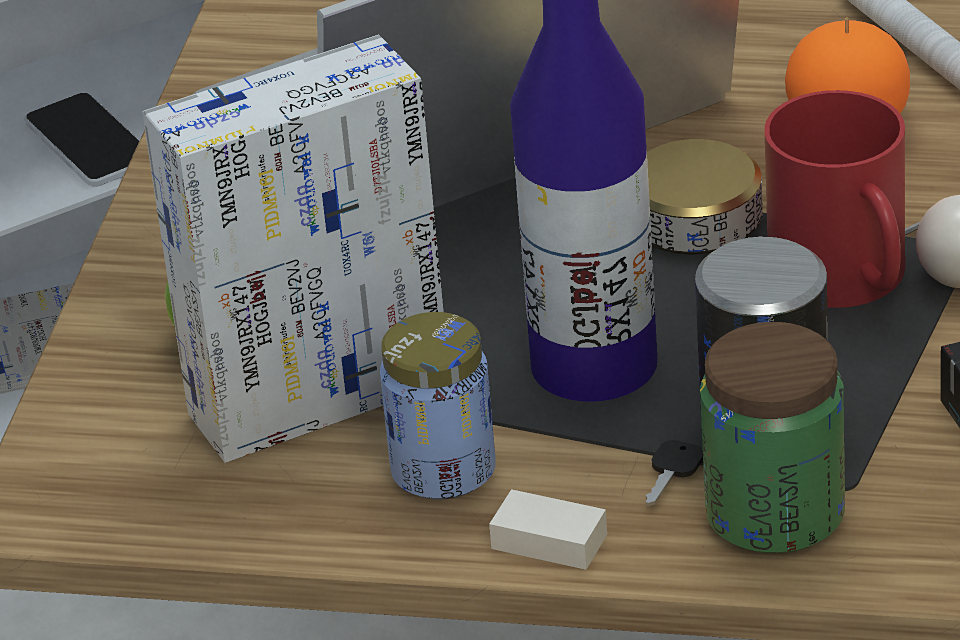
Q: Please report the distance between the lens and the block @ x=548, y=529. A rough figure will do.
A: Seen from the camera, the block @ x=548, y=529 lies at a depth of 2.0 m.
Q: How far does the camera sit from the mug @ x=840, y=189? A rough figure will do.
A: The camera's distance to the mug @ x=840, y=189 comes out to 2.1 m.
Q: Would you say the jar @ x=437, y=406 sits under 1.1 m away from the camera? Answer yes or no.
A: no
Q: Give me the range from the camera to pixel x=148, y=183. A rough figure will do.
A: From the lens, pixel x=148, y=183 is about 2.3 m away.
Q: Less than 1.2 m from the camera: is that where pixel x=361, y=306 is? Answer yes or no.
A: no
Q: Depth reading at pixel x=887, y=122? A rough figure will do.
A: Pixel x=887, y=122 appears at a camera distance of 2.1 m.
